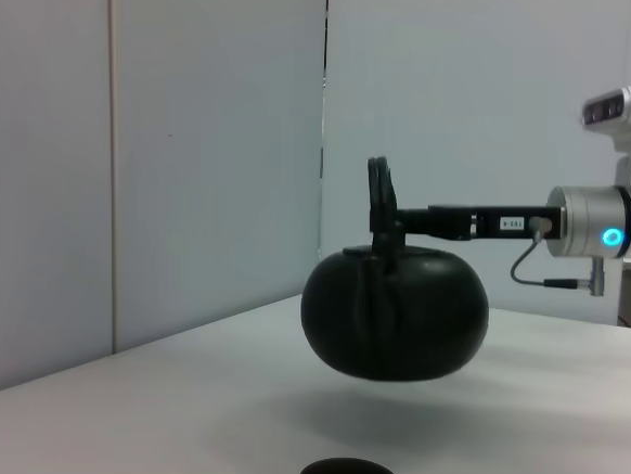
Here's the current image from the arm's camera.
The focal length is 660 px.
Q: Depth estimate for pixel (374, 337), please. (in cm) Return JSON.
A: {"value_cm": 40.0}
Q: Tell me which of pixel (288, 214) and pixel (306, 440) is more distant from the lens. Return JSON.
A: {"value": "pixel (288, 214)"}
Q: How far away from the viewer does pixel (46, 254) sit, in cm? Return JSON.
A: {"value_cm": 55.6}
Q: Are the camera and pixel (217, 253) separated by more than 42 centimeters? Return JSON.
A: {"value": true}
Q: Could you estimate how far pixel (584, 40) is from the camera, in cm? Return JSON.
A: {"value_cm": 79.3}
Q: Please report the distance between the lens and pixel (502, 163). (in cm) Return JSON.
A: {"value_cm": 84.7}
